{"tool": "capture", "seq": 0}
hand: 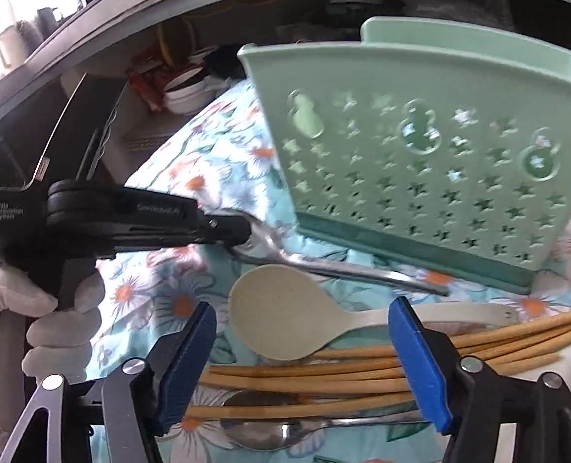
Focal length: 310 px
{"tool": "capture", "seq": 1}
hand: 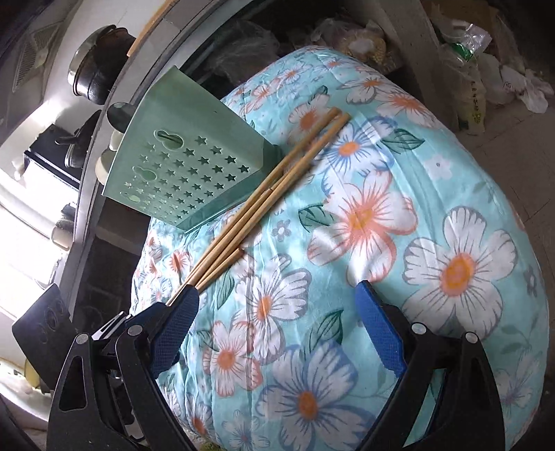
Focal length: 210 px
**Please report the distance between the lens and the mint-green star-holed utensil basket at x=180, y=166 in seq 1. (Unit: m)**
0.181 m.

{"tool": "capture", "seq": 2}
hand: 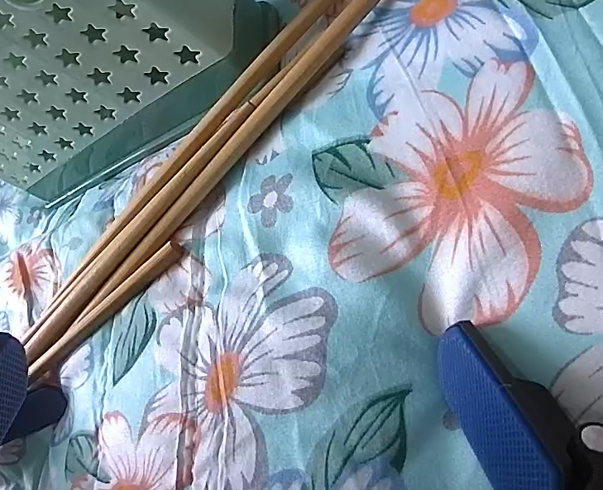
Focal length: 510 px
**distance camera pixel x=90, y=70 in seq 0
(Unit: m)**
0.676 m.

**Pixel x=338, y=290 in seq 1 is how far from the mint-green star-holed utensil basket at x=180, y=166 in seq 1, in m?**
0.170 m.

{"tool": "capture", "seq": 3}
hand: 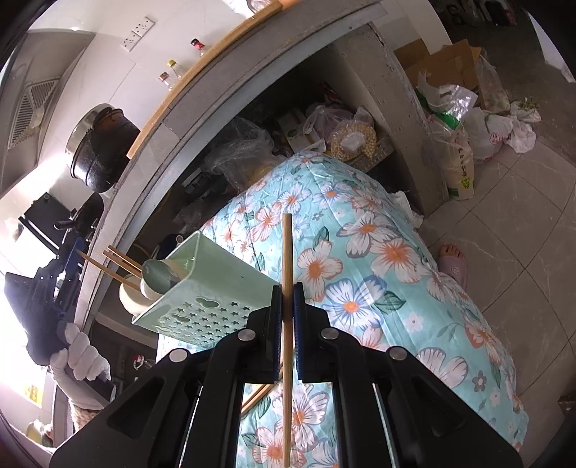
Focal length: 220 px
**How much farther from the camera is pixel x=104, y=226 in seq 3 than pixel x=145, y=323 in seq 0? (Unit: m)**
0.256 m.

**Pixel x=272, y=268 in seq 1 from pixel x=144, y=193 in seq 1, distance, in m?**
0.176 m.

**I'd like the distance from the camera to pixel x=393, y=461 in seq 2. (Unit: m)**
0.105 m.

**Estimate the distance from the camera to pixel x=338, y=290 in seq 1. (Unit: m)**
0.112 m.

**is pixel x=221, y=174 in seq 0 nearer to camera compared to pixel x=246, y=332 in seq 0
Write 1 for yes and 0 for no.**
0

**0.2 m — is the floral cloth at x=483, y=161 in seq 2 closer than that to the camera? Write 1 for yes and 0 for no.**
1

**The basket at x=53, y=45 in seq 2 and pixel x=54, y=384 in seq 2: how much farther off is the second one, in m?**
0.028 m.

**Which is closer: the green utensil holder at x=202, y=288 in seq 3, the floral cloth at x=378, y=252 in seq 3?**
The green utensil holder.

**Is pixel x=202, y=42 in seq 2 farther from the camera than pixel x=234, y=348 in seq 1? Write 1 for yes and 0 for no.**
1

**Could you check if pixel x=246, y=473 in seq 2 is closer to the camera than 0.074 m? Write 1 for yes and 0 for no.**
0

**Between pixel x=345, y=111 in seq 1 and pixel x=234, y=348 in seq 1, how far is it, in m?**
0.215 m.

